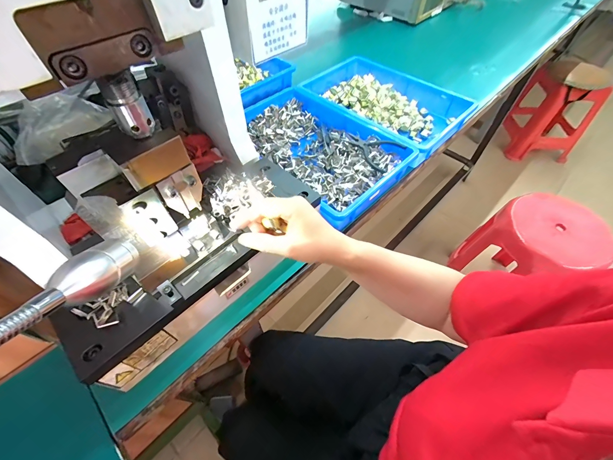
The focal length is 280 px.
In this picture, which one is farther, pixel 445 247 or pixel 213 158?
pixel 445 247

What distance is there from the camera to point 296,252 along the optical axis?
1.008 feet

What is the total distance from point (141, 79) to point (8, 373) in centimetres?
46.0

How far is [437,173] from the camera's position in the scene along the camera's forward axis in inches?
57.61

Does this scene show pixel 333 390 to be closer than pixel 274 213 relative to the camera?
No

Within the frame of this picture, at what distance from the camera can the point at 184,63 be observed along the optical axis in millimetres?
415

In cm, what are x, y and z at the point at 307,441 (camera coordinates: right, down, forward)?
(0.2, 34.7, 46.0)

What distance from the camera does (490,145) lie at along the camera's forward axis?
1.564m

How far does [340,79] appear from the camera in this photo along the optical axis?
0.783 meters

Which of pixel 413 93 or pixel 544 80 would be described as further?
pixel 544 80

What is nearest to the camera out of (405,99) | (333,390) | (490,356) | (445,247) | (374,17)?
(490,356)

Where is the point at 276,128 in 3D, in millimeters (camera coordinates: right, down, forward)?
(-67, -229, 628)

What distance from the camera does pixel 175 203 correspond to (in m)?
0.282

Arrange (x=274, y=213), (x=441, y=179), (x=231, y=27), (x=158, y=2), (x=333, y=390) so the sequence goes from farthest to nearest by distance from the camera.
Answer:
(x=441, y=179) > (x=333, y=390) > (x=231, y=27) > (x=274, y=213) > (x=158, y=2)

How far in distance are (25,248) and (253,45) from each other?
381 millimetres

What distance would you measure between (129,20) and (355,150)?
44.7 centimetres

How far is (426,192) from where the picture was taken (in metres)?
1.446

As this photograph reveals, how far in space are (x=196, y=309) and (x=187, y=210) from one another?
14.5 centimetres

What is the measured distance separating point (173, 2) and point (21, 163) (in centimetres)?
50.5

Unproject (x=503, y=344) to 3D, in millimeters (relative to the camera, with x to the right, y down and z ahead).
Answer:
(161, 94, 230)

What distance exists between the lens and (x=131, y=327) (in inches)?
12.62

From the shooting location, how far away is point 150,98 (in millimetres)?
453

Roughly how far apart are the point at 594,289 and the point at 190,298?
0.379 meters
